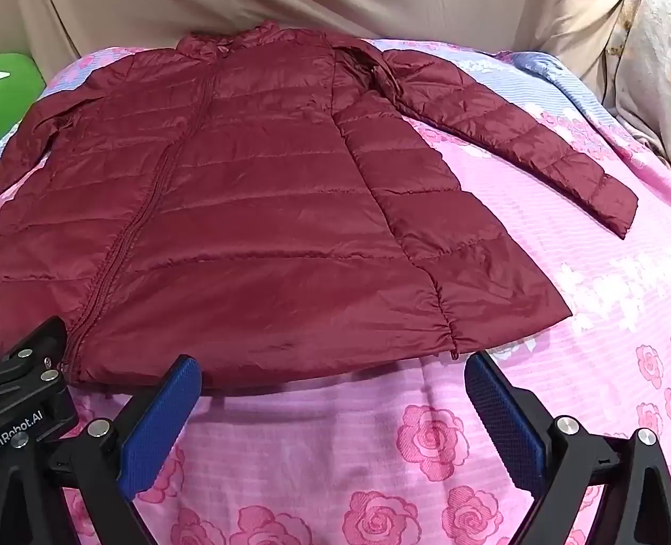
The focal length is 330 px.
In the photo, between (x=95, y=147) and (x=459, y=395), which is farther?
(x=95, y=147)

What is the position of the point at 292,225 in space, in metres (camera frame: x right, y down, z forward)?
(-0.023, -0.025, 0.171)

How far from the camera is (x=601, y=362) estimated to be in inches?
5.79

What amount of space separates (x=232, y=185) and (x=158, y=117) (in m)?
0.228

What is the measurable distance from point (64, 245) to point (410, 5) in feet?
2.215

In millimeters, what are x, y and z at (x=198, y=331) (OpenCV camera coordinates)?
(-54, 24, 123)

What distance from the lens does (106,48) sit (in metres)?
0.429

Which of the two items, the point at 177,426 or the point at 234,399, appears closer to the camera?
the point at 177,426

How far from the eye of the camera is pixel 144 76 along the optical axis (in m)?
0.425

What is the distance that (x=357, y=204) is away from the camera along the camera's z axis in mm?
184

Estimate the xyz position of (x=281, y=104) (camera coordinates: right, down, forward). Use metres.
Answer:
(-0.056, -0.177, 0.313)

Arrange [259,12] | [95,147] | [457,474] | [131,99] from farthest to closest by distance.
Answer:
[259,12] > [131,99] > [95,147] > [457,474]

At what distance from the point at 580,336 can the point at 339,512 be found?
0.169 meters

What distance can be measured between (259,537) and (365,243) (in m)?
0.141

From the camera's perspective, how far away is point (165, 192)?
0.208 m

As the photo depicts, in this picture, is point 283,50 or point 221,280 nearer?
point 221,280

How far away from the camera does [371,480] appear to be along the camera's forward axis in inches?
4.43

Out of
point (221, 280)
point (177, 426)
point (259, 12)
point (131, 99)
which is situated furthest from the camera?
point (259, 12)

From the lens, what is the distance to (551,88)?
46.0cm

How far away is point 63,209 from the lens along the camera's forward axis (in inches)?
7.86

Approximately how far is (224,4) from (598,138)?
0.708 m

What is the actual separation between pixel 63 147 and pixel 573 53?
93.0cm

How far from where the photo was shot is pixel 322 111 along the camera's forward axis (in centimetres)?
30.0
